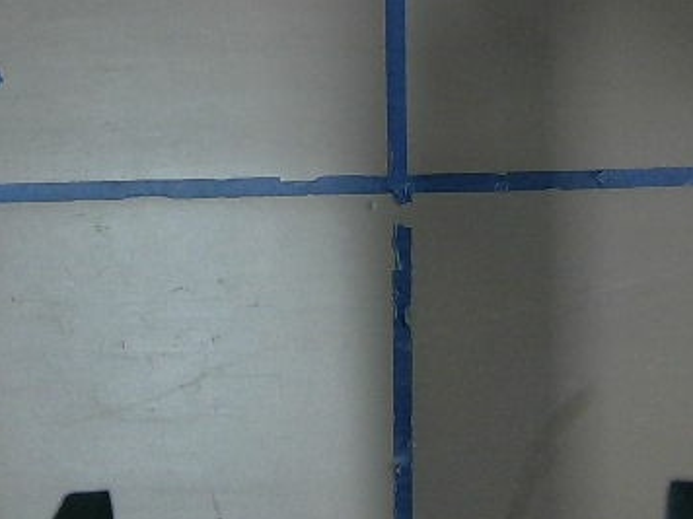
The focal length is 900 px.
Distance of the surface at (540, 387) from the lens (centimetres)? 50.1
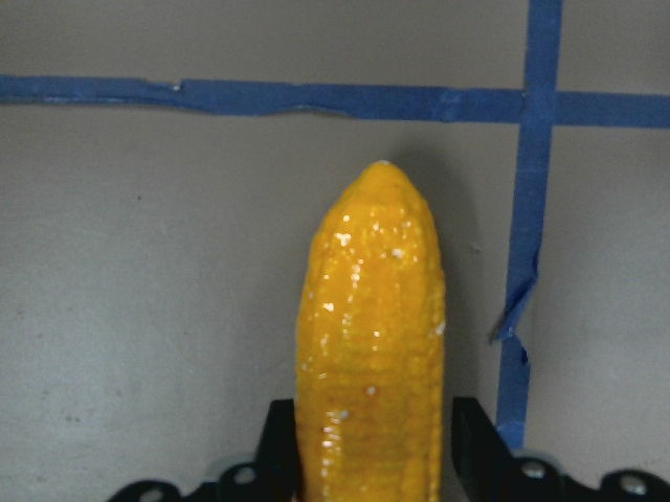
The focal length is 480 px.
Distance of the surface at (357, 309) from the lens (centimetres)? 12.2
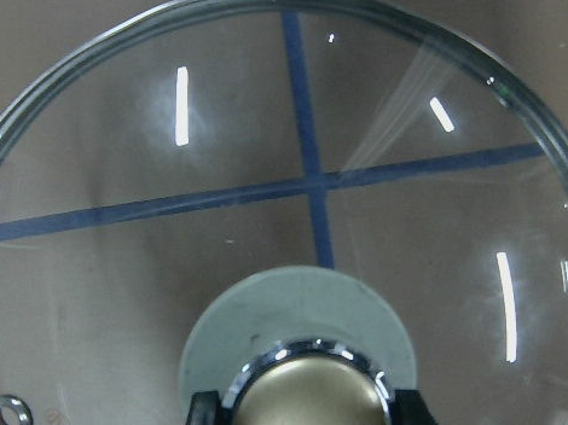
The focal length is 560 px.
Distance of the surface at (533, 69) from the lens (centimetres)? 33.7
